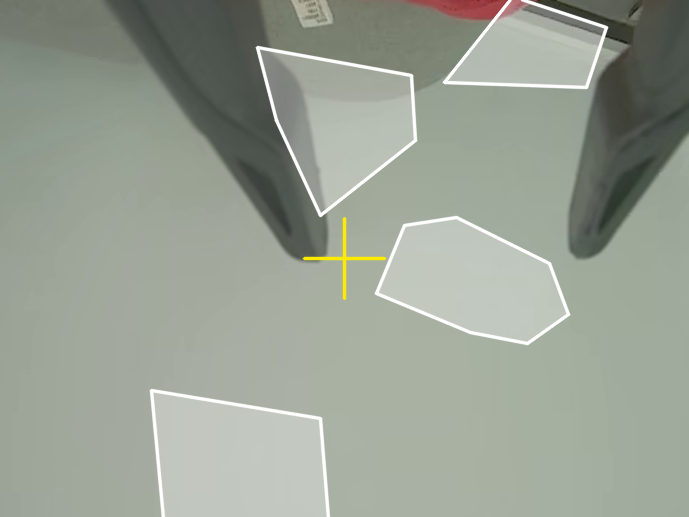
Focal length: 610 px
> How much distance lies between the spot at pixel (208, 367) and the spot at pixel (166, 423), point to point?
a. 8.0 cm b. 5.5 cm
b. 5.5 cm
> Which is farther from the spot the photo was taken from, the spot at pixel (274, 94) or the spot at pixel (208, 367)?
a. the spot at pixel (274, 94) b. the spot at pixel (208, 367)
b. the spot at pixel (208, 367)
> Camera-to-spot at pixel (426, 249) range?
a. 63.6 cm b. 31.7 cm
a. 63.6 cm
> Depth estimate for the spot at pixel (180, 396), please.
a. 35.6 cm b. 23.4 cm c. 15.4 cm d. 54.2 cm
d. 54.2 cm
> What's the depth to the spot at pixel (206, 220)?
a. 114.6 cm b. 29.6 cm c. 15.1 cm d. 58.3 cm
d. 58.3 cm
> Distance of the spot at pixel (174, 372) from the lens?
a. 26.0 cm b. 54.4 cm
b. 54.4 cm
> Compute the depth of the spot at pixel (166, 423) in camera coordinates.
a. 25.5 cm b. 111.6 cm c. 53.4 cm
c. 53.4 cm
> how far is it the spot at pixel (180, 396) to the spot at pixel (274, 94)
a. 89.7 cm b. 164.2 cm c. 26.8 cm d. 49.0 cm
d. 49.0 cm
